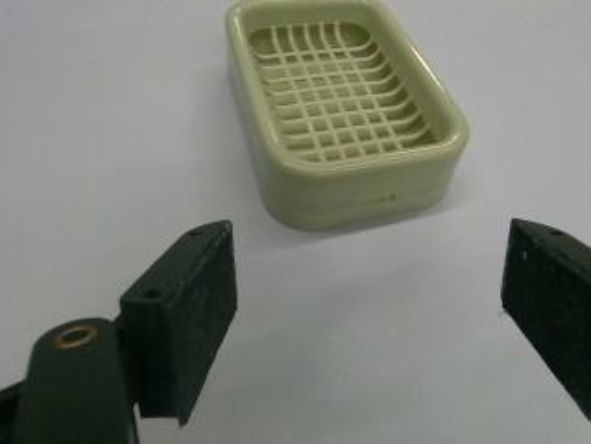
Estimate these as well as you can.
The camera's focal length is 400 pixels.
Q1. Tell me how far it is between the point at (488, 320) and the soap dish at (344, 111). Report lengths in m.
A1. 0.107 metres or so.

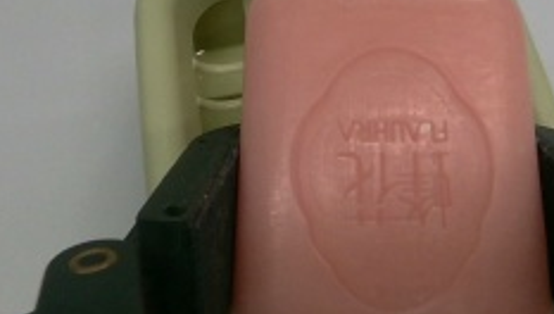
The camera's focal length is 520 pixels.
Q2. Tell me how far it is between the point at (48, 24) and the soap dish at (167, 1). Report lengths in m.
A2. 0.055 metres or so.

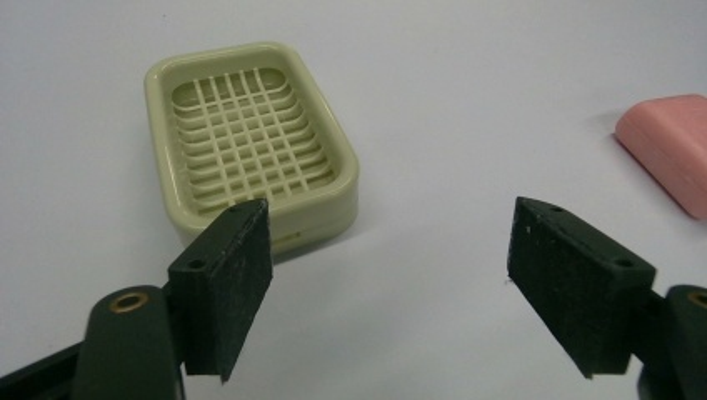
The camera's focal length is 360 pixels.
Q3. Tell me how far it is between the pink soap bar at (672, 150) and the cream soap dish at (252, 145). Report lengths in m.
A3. 0.232 metres or so.

